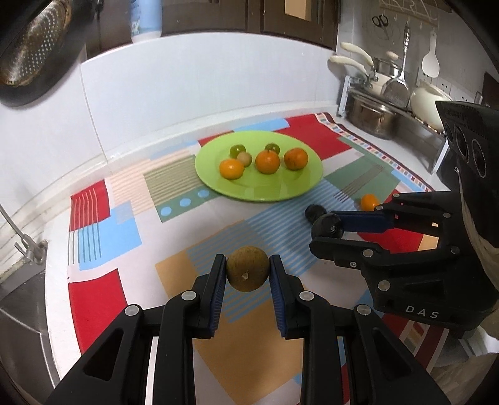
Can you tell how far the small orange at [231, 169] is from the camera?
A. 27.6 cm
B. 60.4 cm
A
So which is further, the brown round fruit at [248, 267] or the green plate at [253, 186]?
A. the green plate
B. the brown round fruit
A
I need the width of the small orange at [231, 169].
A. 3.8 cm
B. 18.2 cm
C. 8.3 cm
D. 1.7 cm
A
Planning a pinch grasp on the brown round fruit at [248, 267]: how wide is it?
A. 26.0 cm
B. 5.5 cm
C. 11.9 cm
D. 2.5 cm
D
